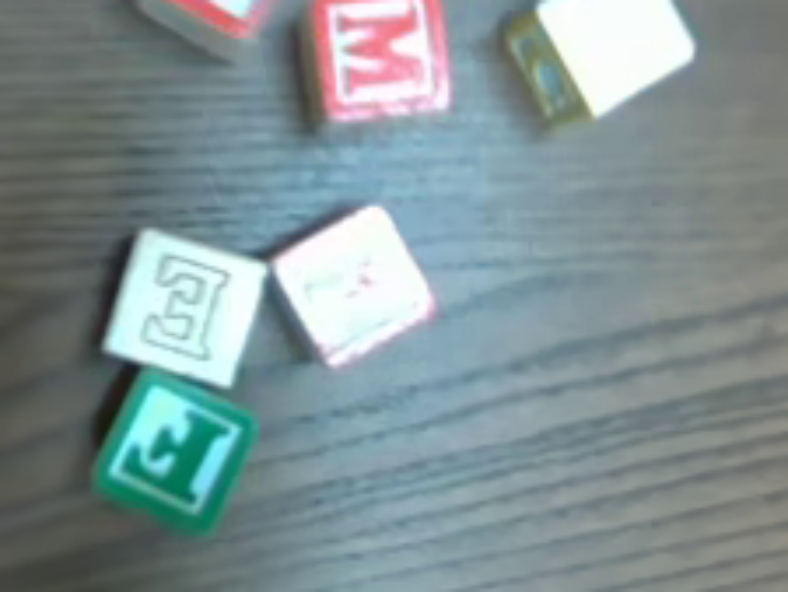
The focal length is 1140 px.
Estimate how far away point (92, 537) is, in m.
0.284
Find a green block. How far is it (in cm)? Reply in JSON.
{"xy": [169, 457], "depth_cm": 25.7}
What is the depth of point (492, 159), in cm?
29.7
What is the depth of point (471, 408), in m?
0.296
